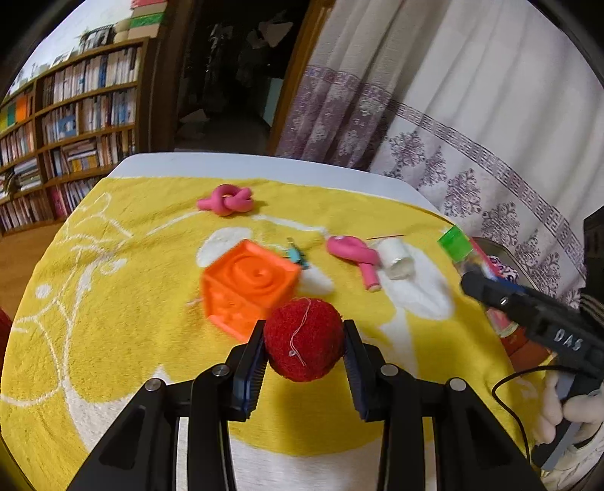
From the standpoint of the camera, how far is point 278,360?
9.2 cm

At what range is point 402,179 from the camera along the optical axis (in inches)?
28.84

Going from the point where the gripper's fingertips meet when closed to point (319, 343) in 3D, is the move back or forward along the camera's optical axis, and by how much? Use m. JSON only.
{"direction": "back", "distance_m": 0.037}

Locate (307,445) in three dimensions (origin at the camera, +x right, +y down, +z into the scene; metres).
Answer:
(0.001, 0.120, 0.120)

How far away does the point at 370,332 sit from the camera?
20.5 cm

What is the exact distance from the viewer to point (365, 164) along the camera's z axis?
756 millimetres

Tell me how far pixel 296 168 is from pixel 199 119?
9.168ft

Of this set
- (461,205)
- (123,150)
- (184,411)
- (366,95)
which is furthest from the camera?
(123,150)

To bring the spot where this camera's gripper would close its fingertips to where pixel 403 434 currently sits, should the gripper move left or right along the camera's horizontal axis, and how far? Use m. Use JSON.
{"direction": "right", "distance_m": 0.027}

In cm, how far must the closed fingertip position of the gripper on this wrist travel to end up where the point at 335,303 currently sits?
9.5

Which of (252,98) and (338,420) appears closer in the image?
(338,420)

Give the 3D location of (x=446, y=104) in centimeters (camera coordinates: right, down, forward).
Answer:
(42.5, -48.8, 47.7)

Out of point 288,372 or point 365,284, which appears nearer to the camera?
point 288,372

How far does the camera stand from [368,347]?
0.09m

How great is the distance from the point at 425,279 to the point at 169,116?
1.60 meters

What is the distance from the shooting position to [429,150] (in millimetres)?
597

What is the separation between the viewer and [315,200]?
1.211ft

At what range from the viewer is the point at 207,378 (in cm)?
7.0

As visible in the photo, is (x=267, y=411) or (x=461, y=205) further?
(x=461, y=205)

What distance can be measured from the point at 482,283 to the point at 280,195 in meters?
0.30

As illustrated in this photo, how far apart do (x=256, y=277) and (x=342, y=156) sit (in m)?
0.69

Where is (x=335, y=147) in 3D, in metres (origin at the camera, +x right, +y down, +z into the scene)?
(0.100, -0.394, 0.698)

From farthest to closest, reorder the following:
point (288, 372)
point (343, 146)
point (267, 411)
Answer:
point (343, 146), point (267, 411), point (288, 372)

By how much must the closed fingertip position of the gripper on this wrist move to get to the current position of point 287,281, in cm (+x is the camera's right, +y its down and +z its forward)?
(-1.2, -2.3, 2.8)

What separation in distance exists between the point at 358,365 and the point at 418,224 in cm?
40.9

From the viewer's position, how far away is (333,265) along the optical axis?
0.26m

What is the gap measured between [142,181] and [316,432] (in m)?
0.41
